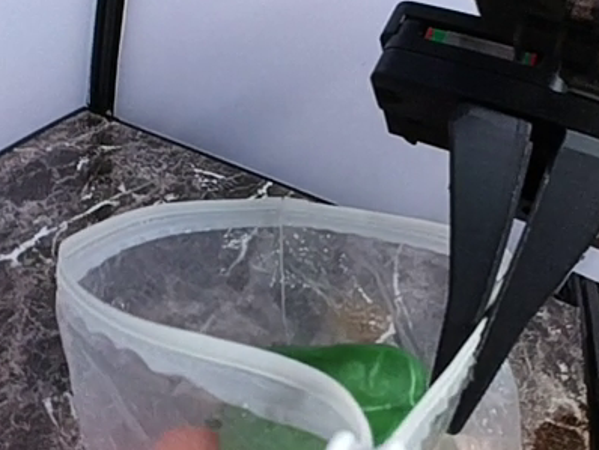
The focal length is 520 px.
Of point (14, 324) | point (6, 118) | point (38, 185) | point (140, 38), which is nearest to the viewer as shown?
point (14, 324)

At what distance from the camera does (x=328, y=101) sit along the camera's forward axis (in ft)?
2.074

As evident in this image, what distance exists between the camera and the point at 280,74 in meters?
0.636

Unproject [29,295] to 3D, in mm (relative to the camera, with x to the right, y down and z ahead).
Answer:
(-232, 58, 399)

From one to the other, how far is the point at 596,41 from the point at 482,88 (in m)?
0.040

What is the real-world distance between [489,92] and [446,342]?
0.061m

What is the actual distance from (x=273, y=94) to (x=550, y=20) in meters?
0.594

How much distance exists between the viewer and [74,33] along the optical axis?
63.3 centimetres

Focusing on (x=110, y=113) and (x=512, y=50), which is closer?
(x=512, y=50)

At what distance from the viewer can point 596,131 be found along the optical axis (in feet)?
0.340

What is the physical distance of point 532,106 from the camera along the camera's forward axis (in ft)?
0.363

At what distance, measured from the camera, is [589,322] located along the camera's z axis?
21.12 inches

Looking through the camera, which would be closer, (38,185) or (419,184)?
(38,185)

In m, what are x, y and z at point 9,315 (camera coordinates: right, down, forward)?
(-0.241, 0.072, 0.378)

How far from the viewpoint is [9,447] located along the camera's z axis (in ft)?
0.951

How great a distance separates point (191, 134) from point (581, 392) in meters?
0.595

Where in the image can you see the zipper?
[211, 351]

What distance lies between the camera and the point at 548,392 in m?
0.437
